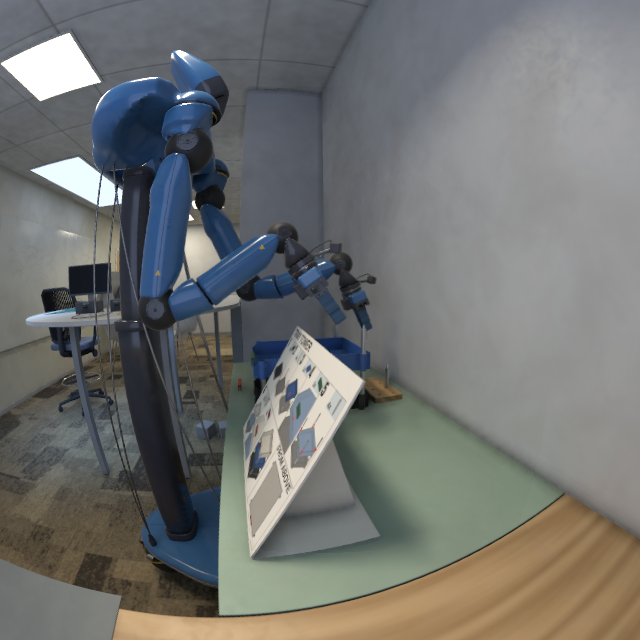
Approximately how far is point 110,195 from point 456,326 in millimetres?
4861

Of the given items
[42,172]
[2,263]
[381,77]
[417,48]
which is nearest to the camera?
[417,48]

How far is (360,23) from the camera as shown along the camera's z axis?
101.5 cm

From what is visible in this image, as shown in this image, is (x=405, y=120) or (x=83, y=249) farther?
(x=83, y=249)

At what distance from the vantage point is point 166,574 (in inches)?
31.80

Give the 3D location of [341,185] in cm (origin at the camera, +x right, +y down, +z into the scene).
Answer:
(12.1, -75.7, 155.1)

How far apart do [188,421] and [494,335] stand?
2477mm

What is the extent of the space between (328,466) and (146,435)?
63.3cm

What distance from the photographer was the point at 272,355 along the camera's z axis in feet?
3.269

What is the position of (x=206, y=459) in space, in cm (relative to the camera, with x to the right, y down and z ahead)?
(-77.9, 95.7, 177.9)

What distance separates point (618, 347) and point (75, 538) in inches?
80.61

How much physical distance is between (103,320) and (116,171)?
72.5 cm

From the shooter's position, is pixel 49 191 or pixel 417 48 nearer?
pixel 417 48

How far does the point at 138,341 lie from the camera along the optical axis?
70.5 centimetres

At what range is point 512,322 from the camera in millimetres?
533

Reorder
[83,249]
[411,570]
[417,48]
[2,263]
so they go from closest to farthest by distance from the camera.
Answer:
[411,570] → [417,48] → [2,263] → [83,249]

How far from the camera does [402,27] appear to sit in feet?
2.313

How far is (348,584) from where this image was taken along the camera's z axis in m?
0.272

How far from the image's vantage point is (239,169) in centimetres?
335.1

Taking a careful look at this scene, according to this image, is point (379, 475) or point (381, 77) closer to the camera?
point (379, 475)

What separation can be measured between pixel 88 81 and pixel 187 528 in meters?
2.601

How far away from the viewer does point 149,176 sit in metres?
0.683

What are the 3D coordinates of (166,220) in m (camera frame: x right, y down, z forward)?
(-0.312, -0.202, 0.524)
